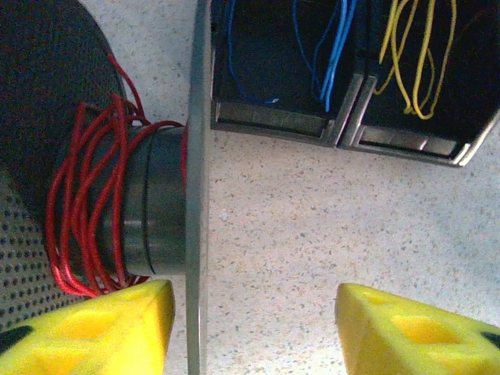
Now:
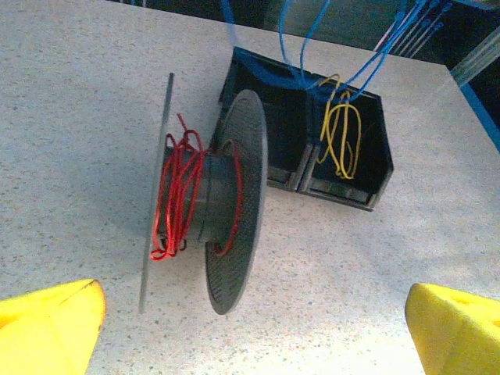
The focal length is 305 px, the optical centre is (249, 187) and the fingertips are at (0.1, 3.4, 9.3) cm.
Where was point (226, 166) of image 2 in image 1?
[177, 156]
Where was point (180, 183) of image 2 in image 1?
[86, 203]
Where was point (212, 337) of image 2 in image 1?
[219, 354]
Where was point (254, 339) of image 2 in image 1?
[273, 355]
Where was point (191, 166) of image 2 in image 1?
[110, 166]
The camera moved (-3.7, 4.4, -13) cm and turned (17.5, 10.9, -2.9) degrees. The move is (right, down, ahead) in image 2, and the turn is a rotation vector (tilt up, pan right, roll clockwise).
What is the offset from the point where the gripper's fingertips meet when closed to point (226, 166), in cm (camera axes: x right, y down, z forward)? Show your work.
Match in image 1: (177, 156)
Lens distortion: small
Corrected for the turn = (177, 156) rotated by (-17.5, -10.9, 2.9) degrees = (109, 246)
Shift in x = 109 − 226 = -117 px
Pixels from centre = 109 − 249 = -140 px
Depth = (focal length × move right − pixels from centre × move ahead) / shift = (305 × (-3.7) − (-140) × (-13)) / (-117) = (-1128.5 − 1820) / (-117) = -2948.5 / (-117) = 25.2 cm
Right of the camera = (x − centre x) × depth / focal length = (226 − 249) × 25.2 / 305 = -1.9 cm
Down from the camera = (y − centre y) × depth / focal length = (166 − 187) × 25.2 / 305 = -1.7 cm
Offset = (right, down, depth) − fingertips = (-1.9, -1.7, 25.2) − (0.1, 3.4, 9.3) = (-2.0, -5.1, 15.9) cm
Would the fingertips close on that exact spot? no
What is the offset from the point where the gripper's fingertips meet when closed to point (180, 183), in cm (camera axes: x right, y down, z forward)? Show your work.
Match in image 1: (86, 203)
Lens distortion: small
Corrected for the turn = (86, 203) rotated by (-17.5, -10.9, 2.9) degrees = (-17, 299)
Shift in x = -17 − 180 = -197 px
Pixels from centre = -17 − 249 = -266 px
Depth = (focal length × move right − pixels from centre × move ahead) / shift = (305 × (-3.7) − (-266) × (-13)) / (-197) = (-1128.5 − 3458) / (-197) = -4586.5 / (-197) = 23.3 cm
Right of the camera = (x − centre x) × depth / focal length = (180 − 249) × 23.3 / 305 = -5.3 cm
Down from the camera = (y − centre y) × depth / focal length = (183 − 187) × 23.3 / 305 = -0.3 cm
Offset = (right, down, depth) − fingertips = (-5.3, -0.3, 23.3) − (0.1, 3.4, 9.3) = (-5.4, -3.7, 14.0) cm
Would the fingertips close on that exact spot? no
